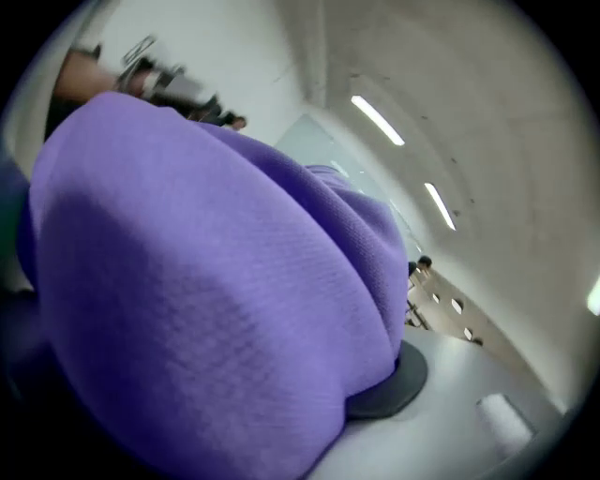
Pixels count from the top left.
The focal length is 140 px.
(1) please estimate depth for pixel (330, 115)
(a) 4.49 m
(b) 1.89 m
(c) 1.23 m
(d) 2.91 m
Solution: (d)
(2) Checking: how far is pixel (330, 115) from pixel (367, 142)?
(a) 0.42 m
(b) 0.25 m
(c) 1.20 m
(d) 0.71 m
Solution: (c)
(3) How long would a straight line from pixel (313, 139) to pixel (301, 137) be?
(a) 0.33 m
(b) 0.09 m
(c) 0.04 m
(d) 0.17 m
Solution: (a)
